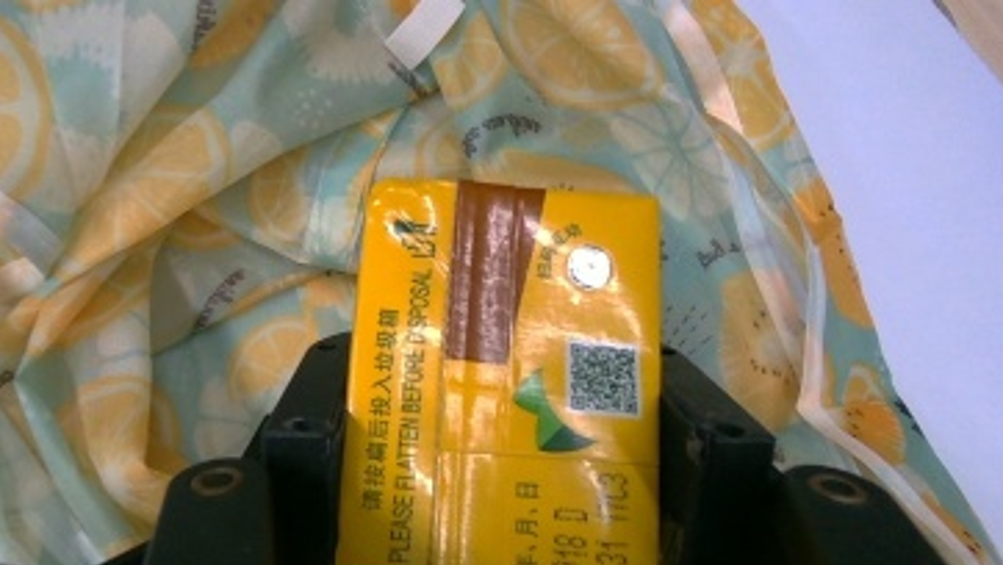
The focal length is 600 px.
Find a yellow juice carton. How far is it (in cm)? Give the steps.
Position in the image: (497, 555)
Opposite edges: (350, 420), (655, 420)
Size in the image = 655 - 350 = 305 px
Real size ~ 3.9 cm
Distance = focal length * real size / size in the image = 600 * 3.9 / 305 = 7.7 cm
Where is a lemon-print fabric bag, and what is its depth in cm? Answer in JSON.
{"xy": [101, 234], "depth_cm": 13.3}
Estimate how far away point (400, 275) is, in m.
0.078
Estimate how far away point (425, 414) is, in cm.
7.5
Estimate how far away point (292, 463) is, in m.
0.069
